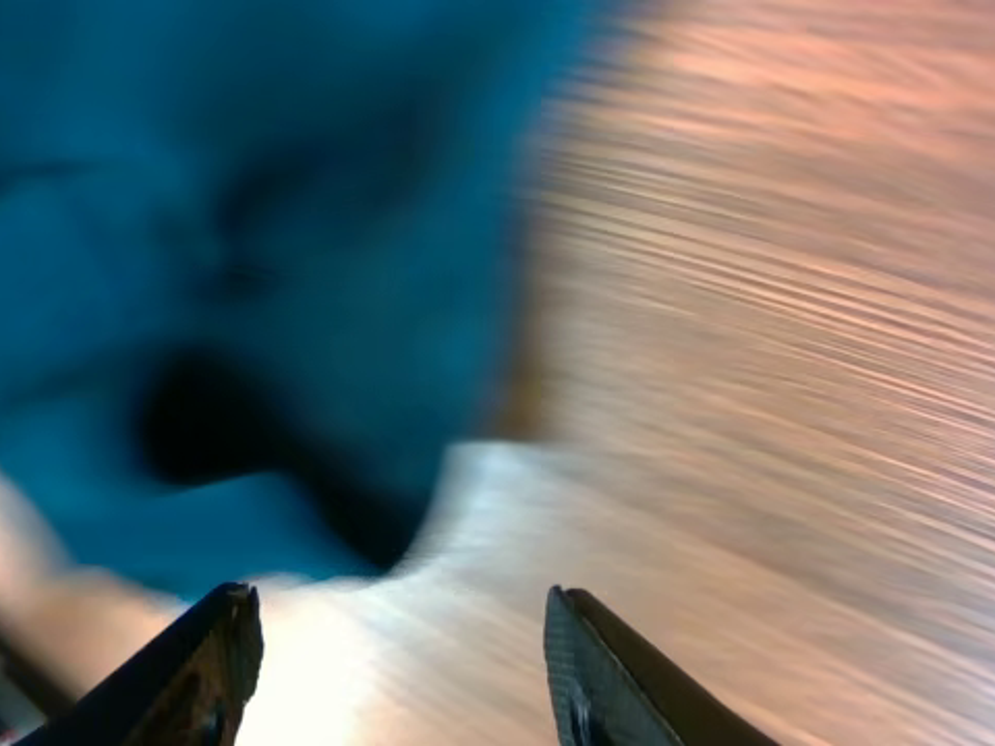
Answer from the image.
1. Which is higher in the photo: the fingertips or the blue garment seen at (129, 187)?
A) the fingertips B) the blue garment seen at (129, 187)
B) the blue garment seen at (129, 187)
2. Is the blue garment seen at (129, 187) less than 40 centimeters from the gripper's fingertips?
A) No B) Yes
B) Yes
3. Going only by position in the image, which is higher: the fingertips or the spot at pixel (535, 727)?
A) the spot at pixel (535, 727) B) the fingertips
B) the fingertips
